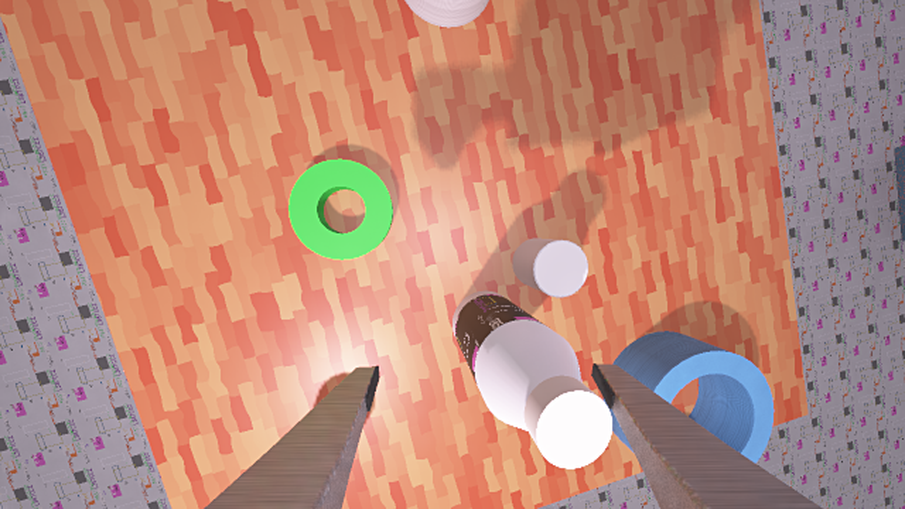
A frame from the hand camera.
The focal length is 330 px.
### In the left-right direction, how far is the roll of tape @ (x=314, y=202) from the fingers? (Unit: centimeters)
Left: 10.5cm

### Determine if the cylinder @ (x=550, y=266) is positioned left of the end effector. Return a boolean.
False

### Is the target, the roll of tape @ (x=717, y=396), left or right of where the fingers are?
Right

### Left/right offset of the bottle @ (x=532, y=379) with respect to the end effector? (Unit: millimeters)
Right: 22mm

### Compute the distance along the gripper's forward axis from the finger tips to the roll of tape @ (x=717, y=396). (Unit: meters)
0.121m

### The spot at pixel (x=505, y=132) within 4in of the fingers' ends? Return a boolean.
False

